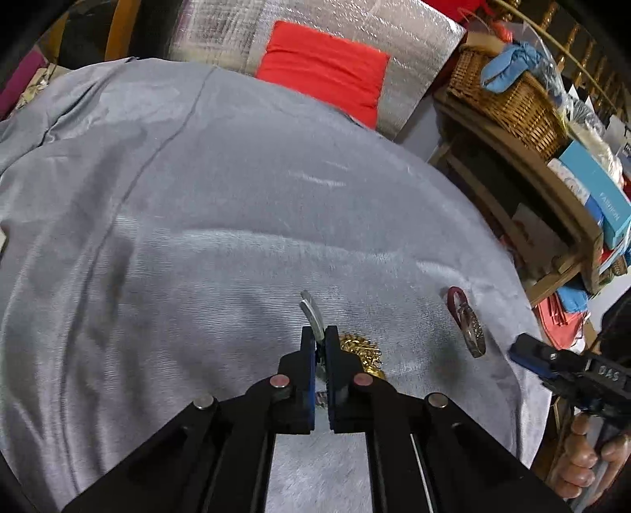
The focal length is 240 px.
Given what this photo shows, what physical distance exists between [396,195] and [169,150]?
0.330 m

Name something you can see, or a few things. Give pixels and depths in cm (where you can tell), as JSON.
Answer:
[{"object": "dark red bangle", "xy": [456, 302]}, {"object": "grey cloth", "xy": [197, 237], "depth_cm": 17.9}, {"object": "red panel", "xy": [323, 67], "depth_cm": 53.5}, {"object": "wicker basket", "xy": [509, 103]}, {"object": "glittery silver bangle", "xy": [473, 332]}]

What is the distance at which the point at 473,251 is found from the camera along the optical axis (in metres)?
0.353

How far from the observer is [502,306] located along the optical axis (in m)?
0.295

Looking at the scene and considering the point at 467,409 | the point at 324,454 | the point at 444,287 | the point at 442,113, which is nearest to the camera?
the point at 324,454

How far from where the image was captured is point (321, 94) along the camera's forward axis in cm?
54.9

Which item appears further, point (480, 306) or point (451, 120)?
point (451, 120)

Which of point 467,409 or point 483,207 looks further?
point 483,207

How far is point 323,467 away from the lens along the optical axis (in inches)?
4.31

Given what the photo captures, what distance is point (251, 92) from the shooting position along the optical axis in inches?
15.83

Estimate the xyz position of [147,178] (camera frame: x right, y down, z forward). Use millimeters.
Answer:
(-174, -96, 195)

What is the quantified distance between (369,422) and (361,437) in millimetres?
87

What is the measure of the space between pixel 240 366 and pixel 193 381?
1.24 inches

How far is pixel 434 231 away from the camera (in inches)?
12.86

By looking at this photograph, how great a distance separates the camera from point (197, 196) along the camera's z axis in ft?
0.672

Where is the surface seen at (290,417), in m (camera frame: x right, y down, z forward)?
(-0.008, 0.047, 0.067)

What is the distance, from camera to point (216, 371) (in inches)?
5.02

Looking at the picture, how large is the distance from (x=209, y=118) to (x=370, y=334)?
0.403 meters
